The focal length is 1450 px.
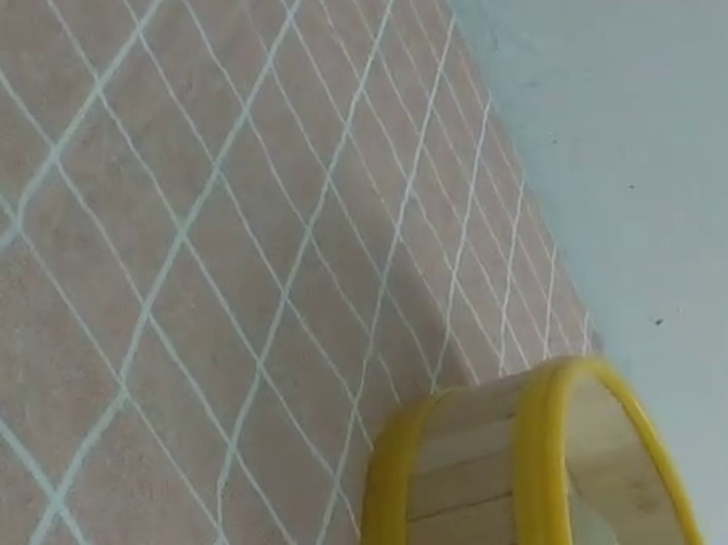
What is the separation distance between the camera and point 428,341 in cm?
58.3

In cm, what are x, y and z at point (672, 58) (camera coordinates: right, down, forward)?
(15.6, -10.8, 78.1)

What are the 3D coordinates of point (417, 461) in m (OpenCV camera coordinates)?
(0.018, 0.062, 0.479)

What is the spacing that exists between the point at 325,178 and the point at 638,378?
0.410 metres

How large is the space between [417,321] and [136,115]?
0.199 metres

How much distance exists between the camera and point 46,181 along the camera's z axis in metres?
0.352

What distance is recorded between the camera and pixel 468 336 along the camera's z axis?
2.084 ft

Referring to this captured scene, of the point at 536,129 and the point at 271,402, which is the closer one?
the point at 271,402

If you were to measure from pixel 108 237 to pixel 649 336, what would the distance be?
554 millimetres

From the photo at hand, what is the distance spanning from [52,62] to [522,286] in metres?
0.409

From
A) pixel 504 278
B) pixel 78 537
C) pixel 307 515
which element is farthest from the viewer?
pixel 504 278

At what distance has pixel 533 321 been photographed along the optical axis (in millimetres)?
746

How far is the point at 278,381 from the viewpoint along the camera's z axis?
44.1 cm

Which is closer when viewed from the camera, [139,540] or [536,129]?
[139,540]

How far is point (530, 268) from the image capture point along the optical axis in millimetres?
770

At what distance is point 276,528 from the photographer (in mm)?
410

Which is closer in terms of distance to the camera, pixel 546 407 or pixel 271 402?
pixel 271 402

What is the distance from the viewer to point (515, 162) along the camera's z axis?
0.810 meters

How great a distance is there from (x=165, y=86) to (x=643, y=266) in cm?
47.1

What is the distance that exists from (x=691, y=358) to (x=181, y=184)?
0.522 meters

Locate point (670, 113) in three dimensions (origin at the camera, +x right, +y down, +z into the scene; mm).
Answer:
(159, -82, 798)

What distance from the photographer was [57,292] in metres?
0.341

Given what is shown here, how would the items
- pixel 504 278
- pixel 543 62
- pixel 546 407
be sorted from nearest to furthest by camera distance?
1. pixel 546 407
2. pixel 504 278
3. pixel 543 62
